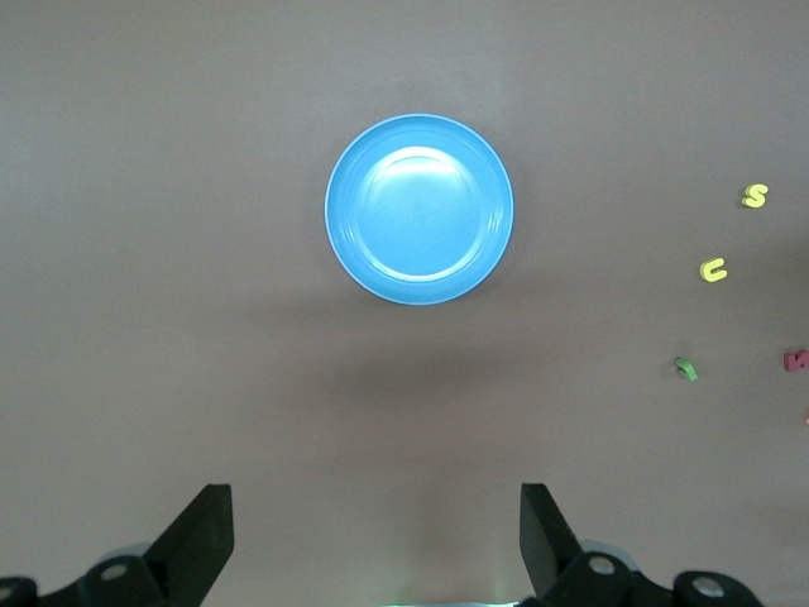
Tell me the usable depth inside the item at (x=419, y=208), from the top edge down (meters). 0.016 m
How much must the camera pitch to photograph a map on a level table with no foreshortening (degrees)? 13°
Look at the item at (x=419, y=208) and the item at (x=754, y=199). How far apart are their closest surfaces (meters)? 0.254 m
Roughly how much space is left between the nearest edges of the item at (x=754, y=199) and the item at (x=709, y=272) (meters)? 0.060 m
